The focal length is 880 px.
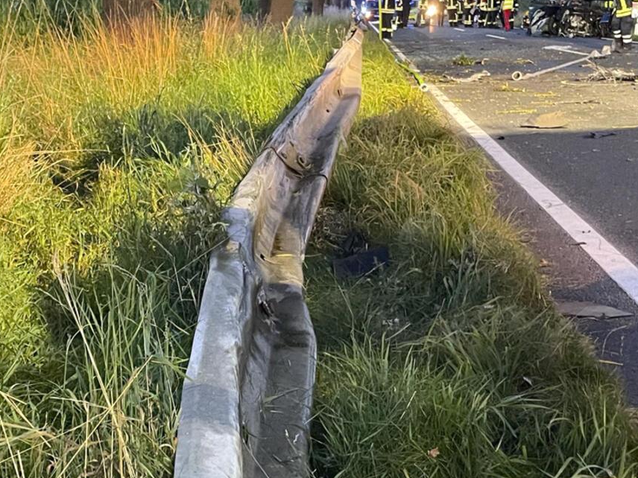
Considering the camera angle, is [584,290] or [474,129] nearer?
[584,290]

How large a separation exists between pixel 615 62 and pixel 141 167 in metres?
13.2

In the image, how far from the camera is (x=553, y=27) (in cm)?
2978

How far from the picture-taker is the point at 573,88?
11.9 m

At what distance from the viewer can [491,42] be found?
81.3ft

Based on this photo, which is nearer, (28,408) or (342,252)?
(28,408)

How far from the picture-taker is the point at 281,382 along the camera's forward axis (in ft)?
7.52

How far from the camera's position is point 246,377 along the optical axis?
82.7 inches

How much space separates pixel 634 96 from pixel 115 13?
6.18 meters

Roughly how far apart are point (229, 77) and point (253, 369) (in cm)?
511

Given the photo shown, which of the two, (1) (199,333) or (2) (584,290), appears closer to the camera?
(1) (199,333)

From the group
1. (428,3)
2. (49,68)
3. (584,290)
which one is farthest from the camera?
(428,3)

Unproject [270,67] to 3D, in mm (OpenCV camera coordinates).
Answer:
(-433, -1542, 7867)

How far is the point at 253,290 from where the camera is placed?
242cm

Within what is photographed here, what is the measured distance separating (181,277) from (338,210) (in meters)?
1.90

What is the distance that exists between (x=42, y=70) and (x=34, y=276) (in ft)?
11.1

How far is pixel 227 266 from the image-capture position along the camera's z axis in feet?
7.80

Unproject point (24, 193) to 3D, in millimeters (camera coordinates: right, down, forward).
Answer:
(-1276, -199, 3789)

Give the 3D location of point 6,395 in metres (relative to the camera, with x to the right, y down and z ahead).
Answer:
(-0.68, 0.34, 1.91)

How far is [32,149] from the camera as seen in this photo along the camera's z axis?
4460 mm

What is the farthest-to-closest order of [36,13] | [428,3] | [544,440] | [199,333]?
[428,3], [36,13], [544,440], [199,333]

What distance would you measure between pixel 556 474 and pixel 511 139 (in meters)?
6.03

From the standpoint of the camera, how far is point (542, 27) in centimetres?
3024
